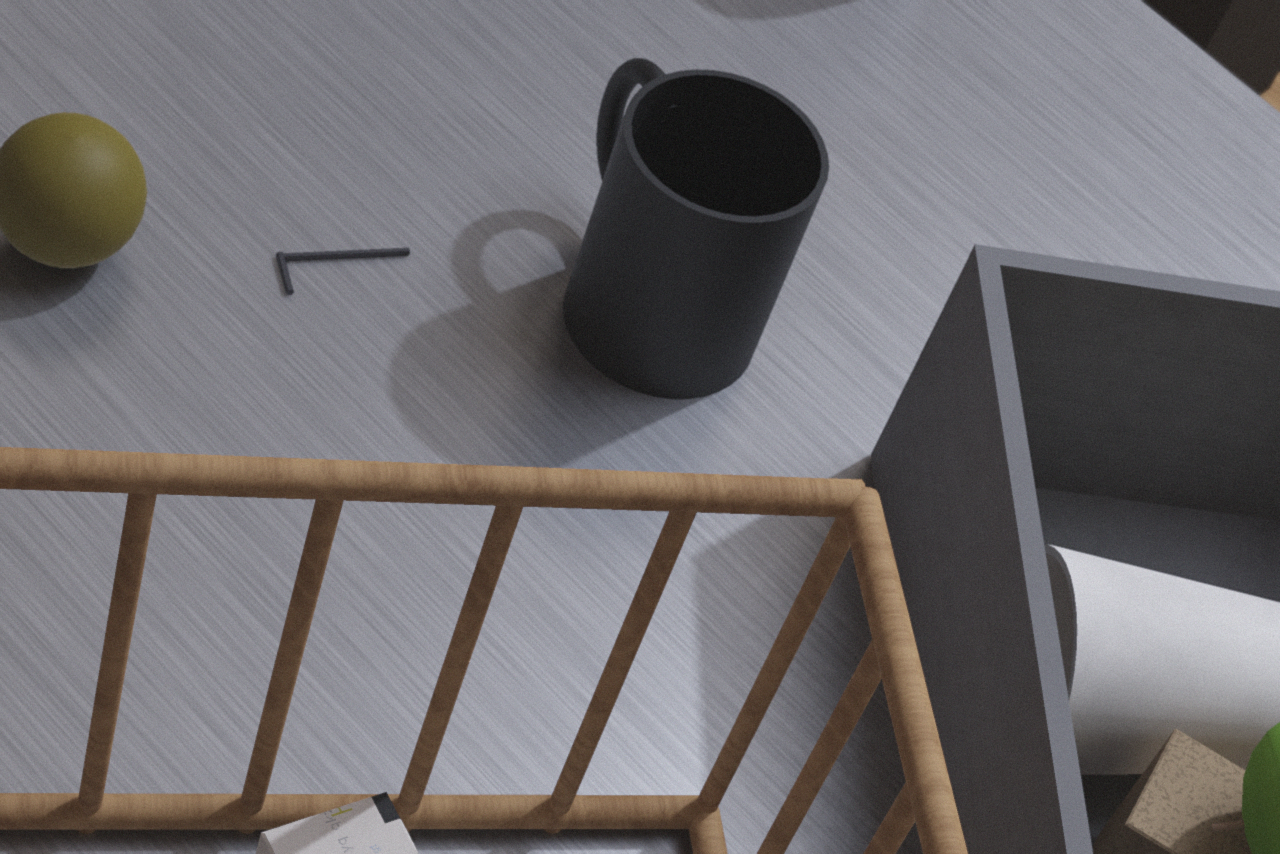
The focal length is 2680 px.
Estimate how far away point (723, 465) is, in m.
1.01
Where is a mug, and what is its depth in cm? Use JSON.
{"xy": [675, 258], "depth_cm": 97.0}
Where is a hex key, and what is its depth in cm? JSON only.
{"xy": [330, 255], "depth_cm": 102.7}
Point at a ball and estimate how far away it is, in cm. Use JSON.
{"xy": [70, 190], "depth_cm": 95.2}
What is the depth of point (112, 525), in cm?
92.6
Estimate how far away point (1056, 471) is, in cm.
103.2
